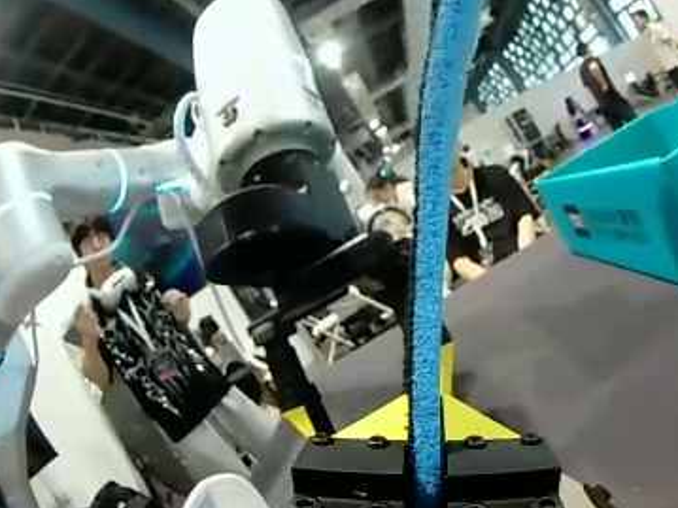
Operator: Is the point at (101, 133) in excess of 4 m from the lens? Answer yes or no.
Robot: Yes.
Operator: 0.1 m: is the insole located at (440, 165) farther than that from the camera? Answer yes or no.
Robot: No.
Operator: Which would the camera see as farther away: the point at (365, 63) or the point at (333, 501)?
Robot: The point at (365, 63).
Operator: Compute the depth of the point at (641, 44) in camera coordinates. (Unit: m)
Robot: ~4.41 m.
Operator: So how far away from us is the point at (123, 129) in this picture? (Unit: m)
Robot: ~6.33 m.
